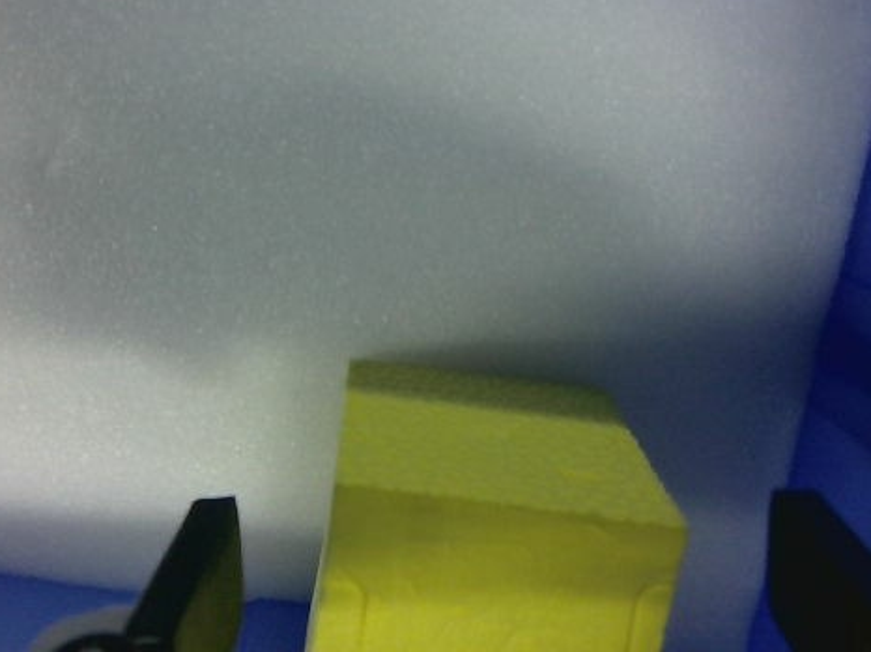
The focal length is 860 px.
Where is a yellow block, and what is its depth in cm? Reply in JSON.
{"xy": [499, 522], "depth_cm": 15.0}
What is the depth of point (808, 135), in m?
0.196
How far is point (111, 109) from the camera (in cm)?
18.6
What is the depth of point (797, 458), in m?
0.216
